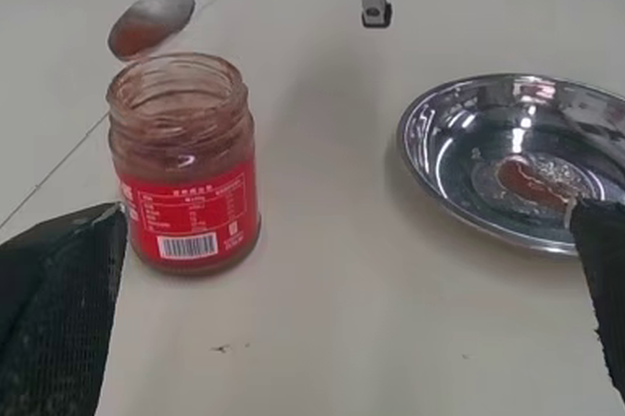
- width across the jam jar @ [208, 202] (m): 0.054
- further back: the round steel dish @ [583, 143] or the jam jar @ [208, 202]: round steel dish
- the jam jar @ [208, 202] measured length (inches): 3.6
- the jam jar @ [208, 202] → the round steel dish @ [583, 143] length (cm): 20.2
